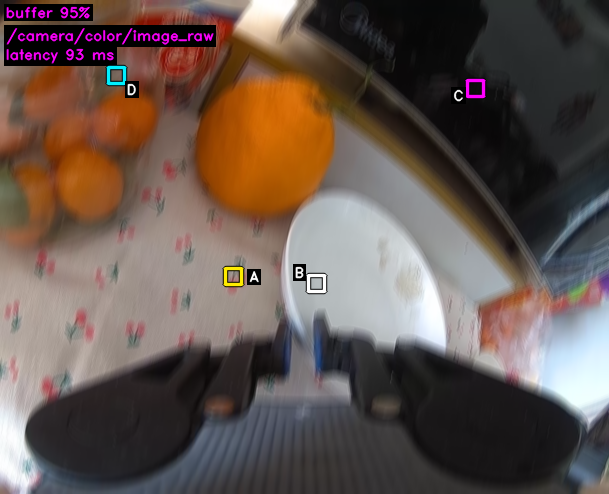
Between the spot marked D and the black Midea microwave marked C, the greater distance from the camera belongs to the black Midea microwave marked C.
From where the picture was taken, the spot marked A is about 0.17 metres away.
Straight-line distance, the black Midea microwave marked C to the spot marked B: 0.17 metres.
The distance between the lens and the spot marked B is 0.19 metres.
